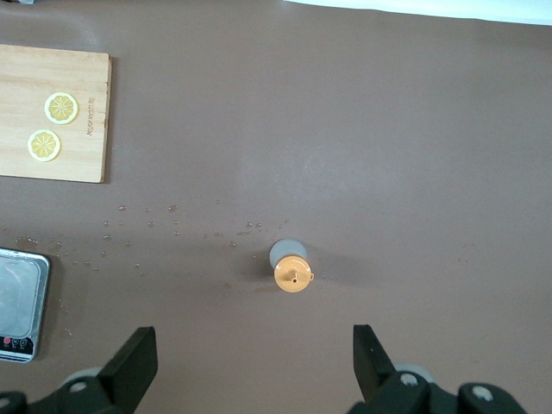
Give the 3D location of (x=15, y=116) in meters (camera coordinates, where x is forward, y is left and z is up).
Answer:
(0.611, 0.484, 0.169)

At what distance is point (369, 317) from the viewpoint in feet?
2.110

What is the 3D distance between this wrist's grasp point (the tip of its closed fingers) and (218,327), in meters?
0.517

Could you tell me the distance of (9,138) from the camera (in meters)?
0.612

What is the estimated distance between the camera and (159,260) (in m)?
0.638

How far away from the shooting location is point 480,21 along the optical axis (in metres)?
0.635

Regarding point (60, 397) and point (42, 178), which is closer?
point (60, 397)

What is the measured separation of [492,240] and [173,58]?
0.707 meters

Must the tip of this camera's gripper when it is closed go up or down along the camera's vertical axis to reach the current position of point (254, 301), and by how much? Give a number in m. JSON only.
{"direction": "down", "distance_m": 0.119}

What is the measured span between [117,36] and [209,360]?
0.644 m

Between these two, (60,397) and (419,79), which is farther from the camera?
(419,79)

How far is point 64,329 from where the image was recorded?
0.639m

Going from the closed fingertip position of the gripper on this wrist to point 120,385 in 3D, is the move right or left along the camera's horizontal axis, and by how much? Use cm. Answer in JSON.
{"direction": "left", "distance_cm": 4.4}

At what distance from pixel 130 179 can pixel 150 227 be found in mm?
98

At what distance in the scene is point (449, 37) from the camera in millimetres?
635

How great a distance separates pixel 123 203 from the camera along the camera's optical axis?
635 millimetres

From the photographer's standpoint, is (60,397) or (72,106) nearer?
(60,397)

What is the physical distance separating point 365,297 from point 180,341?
0.366 m

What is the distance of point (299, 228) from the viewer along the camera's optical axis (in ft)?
2.096

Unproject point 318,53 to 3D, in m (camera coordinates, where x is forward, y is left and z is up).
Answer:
(0.634, -0.078, 0.296)

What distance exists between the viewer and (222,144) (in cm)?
63.5

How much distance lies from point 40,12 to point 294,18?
48.1cm

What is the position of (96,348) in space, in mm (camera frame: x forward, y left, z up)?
(640, 352, -272)

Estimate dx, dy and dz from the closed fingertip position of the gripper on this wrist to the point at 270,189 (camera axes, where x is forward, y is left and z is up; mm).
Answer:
(473, 4, 96)
